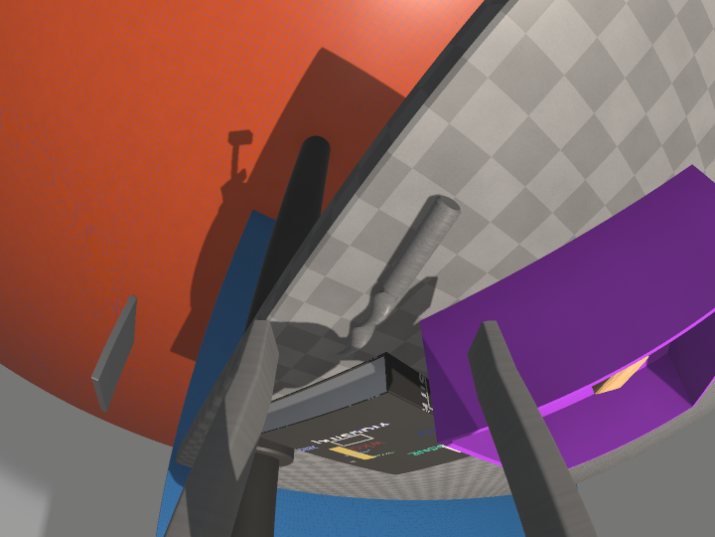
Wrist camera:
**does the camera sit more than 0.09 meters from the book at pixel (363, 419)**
yes

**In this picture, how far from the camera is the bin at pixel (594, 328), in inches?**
4.6 inches

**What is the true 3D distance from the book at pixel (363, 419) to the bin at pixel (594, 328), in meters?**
0.161 meters

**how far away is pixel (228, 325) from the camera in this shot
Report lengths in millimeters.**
777 millimeters

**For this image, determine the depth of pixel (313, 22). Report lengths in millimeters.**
709 millimeters

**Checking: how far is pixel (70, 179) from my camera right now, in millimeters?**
963 millimeters

